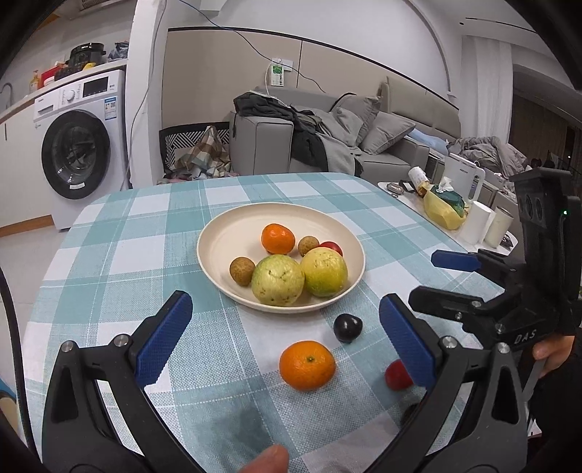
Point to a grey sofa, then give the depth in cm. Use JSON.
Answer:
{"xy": [262, 145], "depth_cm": 117.9}

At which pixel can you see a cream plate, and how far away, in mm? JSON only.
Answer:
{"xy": [226, 233], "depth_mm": 356}

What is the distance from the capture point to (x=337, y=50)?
5.399 feet

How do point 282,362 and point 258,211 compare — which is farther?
point 258,211

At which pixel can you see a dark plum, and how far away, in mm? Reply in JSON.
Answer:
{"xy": [348, 328], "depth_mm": 212}

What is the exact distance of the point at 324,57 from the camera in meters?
1.665

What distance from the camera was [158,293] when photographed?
24.7 centimetres

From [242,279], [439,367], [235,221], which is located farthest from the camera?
[235,221]

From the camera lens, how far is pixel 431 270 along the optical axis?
1.118ft

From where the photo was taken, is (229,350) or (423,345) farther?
(229,350)

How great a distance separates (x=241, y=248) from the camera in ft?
1.102

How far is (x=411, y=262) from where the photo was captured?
0.358 m

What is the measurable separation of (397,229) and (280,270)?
1.139 ft

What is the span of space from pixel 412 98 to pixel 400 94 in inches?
10.67

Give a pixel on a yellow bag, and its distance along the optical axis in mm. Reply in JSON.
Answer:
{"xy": [444, 209], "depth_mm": 699}

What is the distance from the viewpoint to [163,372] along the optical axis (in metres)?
0.162

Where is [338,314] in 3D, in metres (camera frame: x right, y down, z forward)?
(0.066, 0.107, 0.257)

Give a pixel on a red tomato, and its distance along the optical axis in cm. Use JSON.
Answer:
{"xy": [397, 376], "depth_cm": 16.2}

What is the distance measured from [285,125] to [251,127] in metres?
0.199

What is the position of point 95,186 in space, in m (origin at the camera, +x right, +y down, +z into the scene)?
(-1.167, -0.254, 0.986)

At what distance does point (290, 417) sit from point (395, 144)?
7.222 feet

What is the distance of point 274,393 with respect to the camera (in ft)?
0.546
